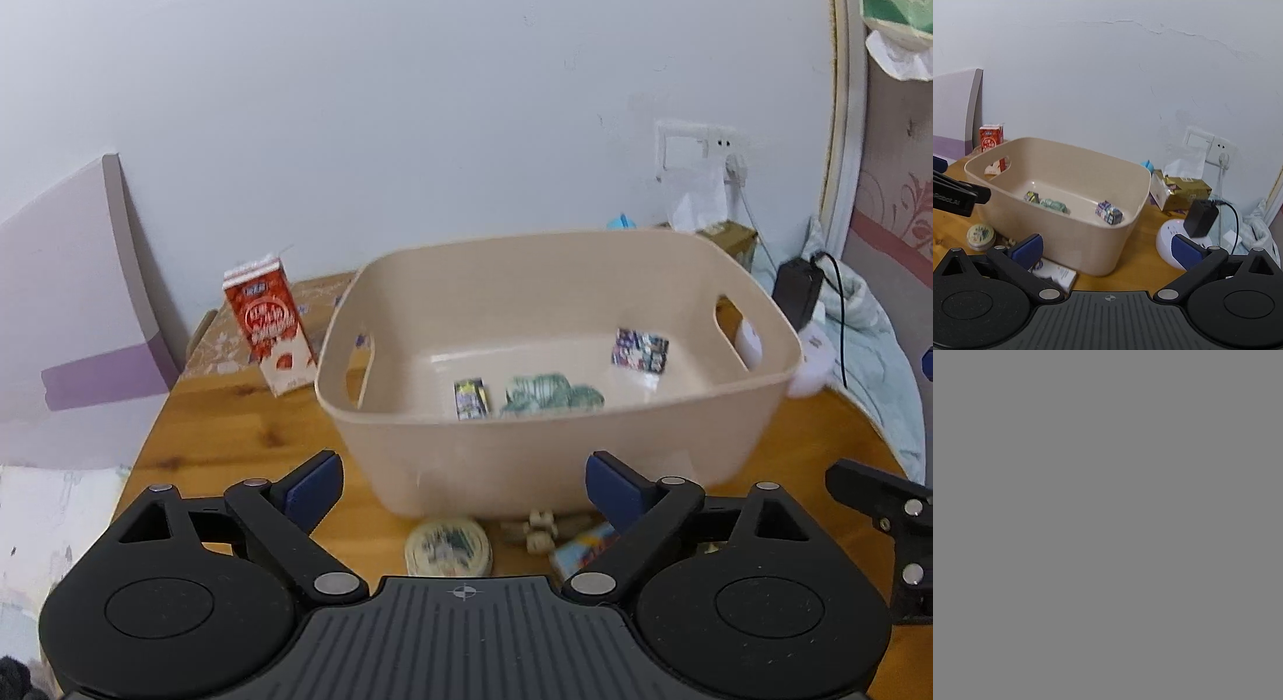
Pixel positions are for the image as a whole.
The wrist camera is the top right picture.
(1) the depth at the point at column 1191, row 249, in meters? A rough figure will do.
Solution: About 0.10 meters
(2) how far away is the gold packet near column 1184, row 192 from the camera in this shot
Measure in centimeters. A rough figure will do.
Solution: About 44 centimeters
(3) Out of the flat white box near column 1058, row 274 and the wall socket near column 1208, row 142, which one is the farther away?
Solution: The wall socket
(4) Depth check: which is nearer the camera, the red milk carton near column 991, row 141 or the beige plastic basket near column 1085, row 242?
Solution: The beige plastic basket
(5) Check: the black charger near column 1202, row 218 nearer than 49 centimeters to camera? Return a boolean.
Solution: True
